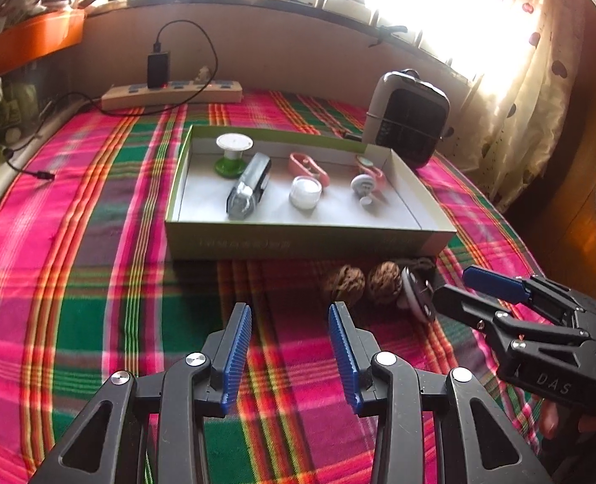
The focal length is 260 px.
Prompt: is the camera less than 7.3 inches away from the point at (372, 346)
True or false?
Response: true

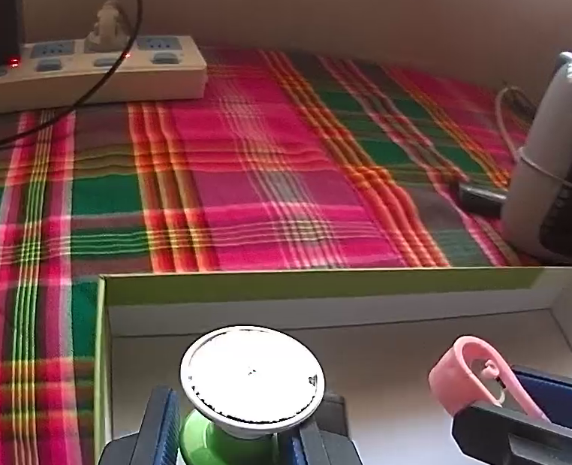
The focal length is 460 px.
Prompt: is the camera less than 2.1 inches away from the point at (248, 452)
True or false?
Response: false

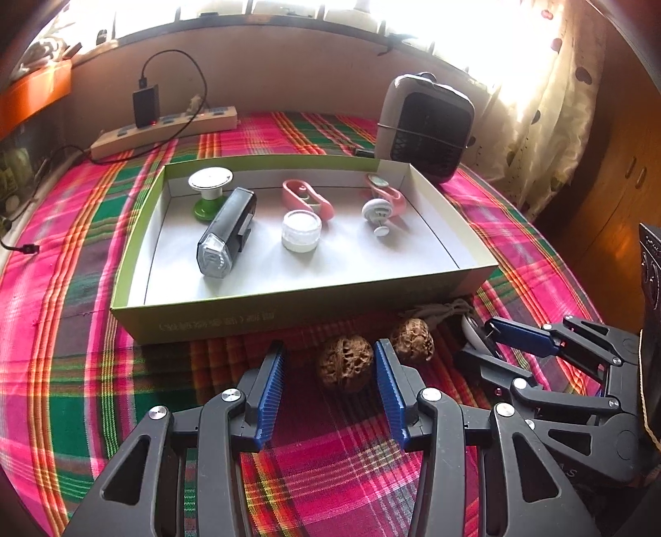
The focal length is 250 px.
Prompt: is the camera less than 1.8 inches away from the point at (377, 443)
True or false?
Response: false

